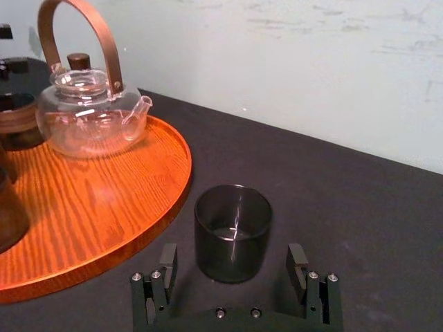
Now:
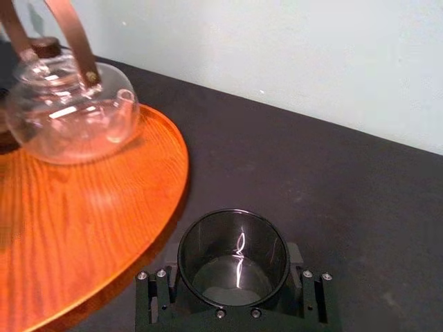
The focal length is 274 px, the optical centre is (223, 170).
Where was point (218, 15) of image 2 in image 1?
[210, 47]
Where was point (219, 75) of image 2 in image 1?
[208, 94]
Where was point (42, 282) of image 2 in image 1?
[80, 239]
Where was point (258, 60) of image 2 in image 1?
[242, 83]
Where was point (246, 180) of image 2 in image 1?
[237, 171]
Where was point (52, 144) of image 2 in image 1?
[74, 140]
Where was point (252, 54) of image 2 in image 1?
[237, 78]
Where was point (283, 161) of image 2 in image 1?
[264, 159]
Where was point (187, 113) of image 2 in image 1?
[183, 123]
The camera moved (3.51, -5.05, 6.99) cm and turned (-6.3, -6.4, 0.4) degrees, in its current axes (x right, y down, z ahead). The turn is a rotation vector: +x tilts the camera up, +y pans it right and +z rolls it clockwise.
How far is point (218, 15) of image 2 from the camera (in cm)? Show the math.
In image 1: (210, 47)
Lens distortion: small
Without the rotation = (210, 47) rotated by (6.3, 6.4, -0.4) degrees = (240, 9)
Parallax in x = 240 - 218 = 22 px
Pixels from centre = 240 - 223 = 17 px
Depth = (focal length × move right - pixels from centre × move ahead) / parallax = (274 × 3.51 - 17 × 6.99) / 22 = (961.74 - 118.83) / 22 = 842.91 / 22 = 38.3 cm
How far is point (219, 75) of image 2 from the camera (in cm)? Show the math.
In image 1: (208, 94)
Lens distortion: small
Without the rotation = (208, 94) rotated by (6.3, 6.4, -0.4) degrees = (238, 60)
Parallax in x = 238 - 219 = 19 px
Pixels from centre = 238 - 223 = 15 px
Depth = (focal length × move right - pixels from centre × move ahead) / parallax = (274 × 3.51 - 15 × 6.99) / 19 = (961.74 - 104.85) / 19 = 856.89 / 19 = 45.1 cm
